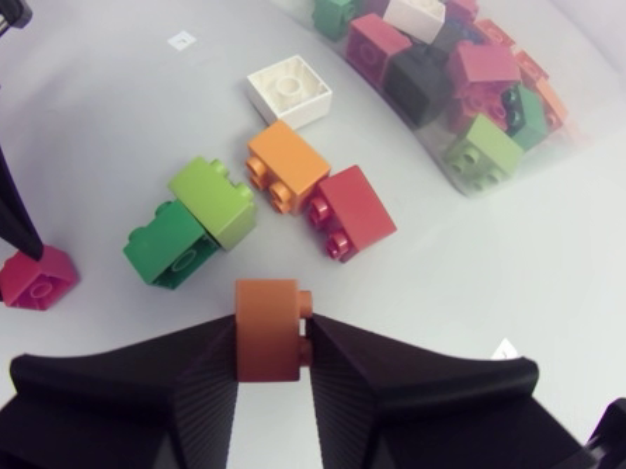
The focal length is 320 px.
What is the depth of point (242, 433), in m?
0.13
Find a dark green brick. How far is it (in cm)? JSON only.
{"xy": [169, 245], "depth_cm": 11.9}
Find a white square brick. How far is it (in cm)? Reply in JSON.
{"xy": [291, 91], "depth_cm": 14.9}
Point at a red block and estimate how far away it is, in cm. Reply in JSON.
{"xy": [354, 211], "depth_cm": 12.1}
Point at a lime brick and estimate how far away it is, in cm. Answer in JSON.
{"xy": [214, 200], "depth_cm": 12.3}
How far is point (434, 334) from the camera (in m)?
0.14
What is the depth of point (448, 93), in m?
0.11
